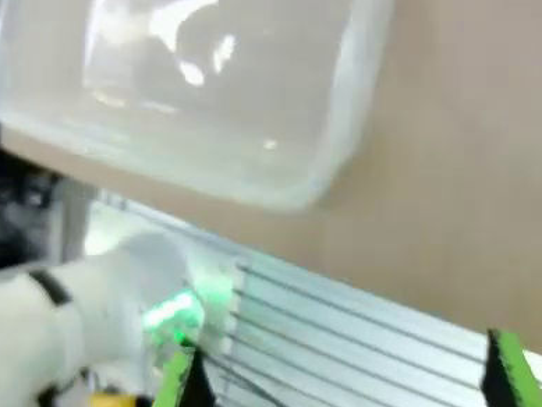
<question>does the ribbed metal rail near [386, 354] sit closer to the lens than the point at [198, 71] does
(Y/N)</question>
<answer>N</answer>
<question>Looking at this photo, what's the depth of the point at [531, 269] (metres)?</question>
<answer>That's 0.299 metres.</answer>
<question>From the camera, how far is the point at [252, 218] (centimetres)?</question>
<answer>39.6 centimetres, roughly.</answer>
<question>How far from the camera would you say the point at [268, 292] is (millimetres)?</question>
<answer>564 millimetres.</answer>
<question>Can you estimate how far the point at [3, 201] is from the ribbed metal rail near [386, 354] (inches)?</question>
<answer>I'd say 73.9 inches.</answer>
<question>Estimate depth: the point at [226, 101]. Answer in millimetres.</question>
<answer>Roughly 396 millimetres.</answer>
